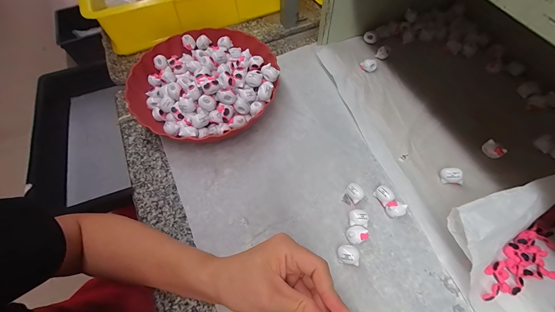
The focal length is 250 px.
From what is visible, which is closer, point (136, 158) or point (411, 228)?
point (411, 228)

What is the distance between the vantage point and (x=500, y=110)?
40.9cm

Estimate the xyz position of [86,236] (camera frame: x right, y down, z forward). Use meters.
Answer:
(-0.216, 0.091, 0.285)

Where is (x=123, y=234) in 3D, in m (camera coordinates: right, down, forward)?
(-0.176, 0.090, 0.287)

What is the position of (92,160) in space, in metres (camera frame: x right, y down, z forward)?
(-0.559, 0.013, 0.761)

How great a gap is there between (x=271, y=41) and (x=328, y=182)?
0.34m

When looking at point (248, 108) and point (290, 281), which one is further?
point (248, 108)

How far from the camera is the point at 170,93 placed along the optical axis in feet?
1.32

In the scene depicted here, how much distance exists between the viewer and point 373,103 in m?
0.42

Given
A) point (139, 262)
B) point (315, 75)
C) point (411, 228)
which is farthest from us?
point (315, 75)

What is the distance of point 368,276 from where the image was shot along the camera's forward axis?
31.2 centimetres

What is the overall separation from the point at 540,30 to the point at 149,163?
1.498 ft

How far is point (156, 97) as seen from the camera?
43.1cm

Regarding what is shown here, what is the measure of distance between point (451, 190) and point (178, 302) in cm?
38.3

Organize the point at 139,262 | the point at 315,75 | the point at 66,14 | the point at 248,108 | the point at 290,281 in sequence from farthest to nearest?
the point at 66,14
the point at 315,75
the point at 248,108
the point at 139,262
the point at 290,281

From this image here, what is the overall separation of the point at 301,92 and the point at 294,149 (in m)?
0.12

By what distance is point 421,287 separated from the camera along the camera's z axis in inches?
12.06

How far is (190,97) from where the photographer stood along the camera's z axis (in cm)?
38.5

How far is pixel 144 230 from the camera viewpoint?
0.29 metres

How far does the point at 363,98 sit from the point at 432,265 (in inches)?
10.46

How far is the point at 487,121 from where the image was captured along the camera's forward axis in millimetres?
402

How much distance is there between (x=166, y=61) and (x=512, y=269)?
593 millimetres

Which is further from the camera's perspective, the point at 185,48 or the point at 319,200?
the point at 185,48
